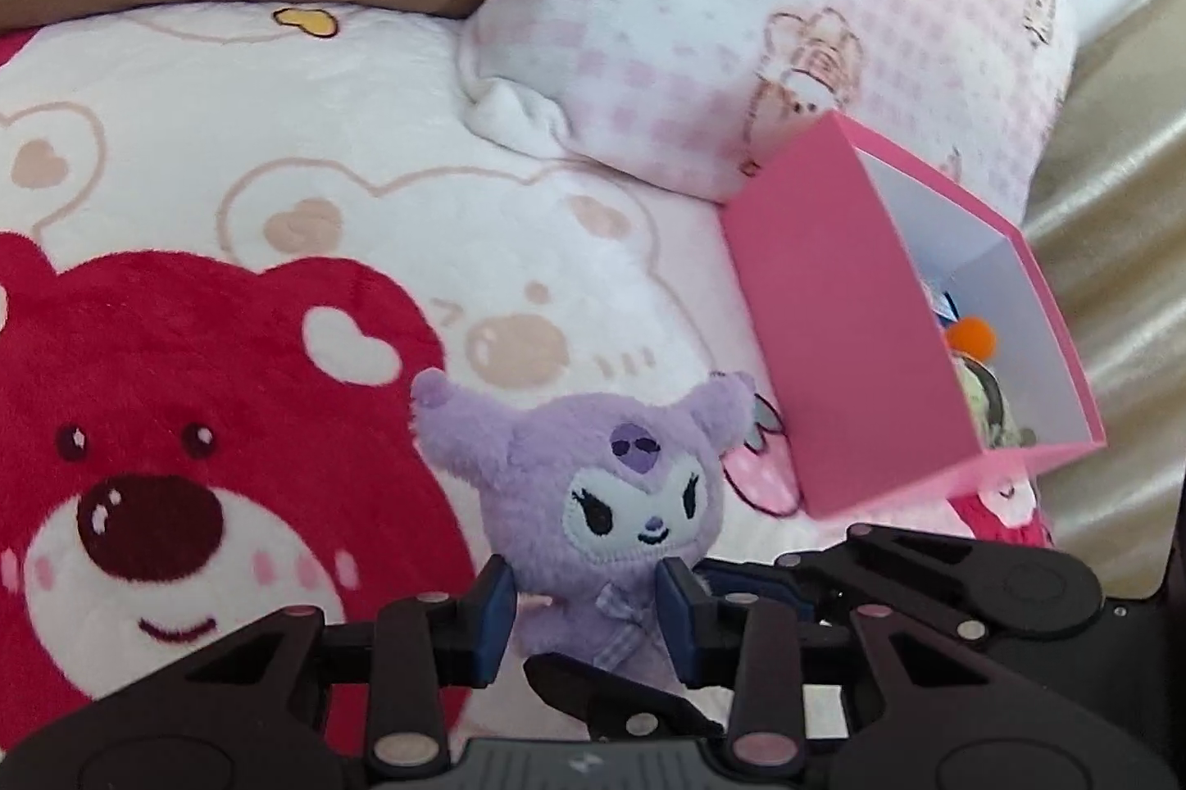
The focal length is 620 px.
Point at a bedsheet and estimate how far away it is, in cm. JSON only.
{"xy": [223, 147], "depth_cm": 22.1}
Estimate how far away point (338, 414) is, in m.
0.215
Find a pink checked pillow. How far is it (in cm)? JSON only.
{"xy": [669, 55], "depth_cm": 28.6}
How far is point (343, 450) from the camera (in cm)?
21.1
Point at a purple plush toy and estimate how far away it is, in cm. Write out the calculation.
Pixel: (597, 488)
Edge pixels: (578, 658), (583, 394)
Span in pixels = sqrt((583 - 578)^2 + (658 - 394)^2) = 264 px
True span: about 6.8 cm
Distance from the camera = focal length * true span / span in pixels = 620 * 6.8 / 264 = 16.0 cm
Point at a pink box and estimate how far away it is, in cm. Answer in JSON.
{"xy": [838, 232], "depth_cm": 28.6}
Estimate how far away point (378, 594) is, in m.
0.198
